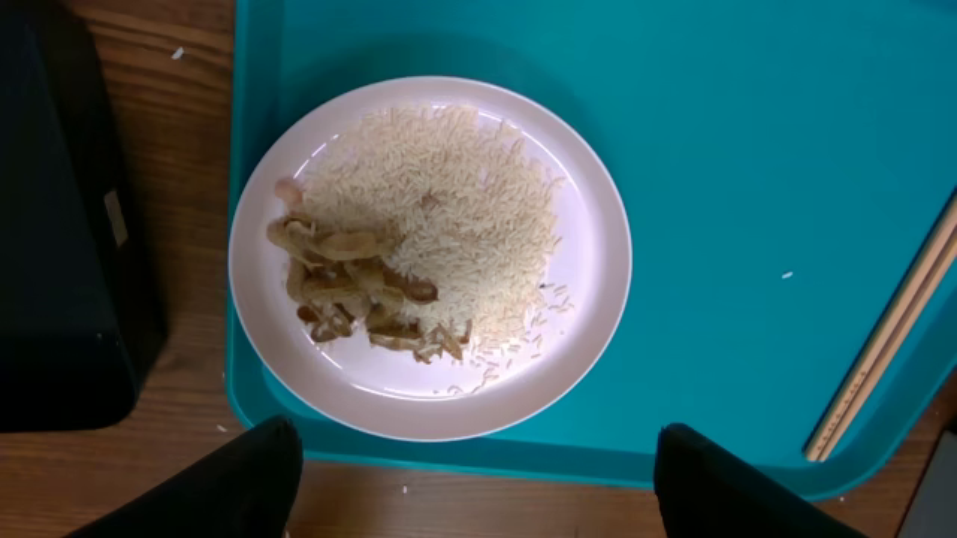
How deep is the rice at [426, 178] relative to the fingertips, in the gripper's pointing direction? 14.1 cm
How far must the fingertips go to be at the teal tray at [763, 111]? 22.0 cm
Is the rice at [426, 178] left or right of the gripper, and by how much? left 2.3 cm
